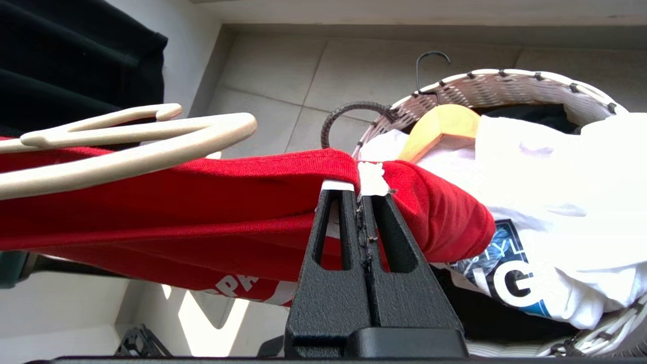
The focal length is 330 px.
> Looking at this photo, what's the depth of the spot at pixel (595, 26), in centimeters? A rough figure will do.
about 59 cm
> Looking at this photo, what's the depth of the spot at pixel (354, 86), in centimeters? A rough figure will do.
about 104 cm
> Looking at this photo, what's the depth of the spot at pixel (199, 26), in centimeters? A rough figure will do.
about 141 cm
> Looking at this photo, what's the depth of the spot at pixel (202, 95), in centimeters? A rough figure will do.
about 152 cm
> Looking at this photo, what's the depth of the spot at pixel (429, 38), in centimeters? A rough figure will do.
about 88 cm
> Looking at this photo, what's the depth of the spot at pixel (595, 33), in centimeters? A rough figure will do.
about 61 cm
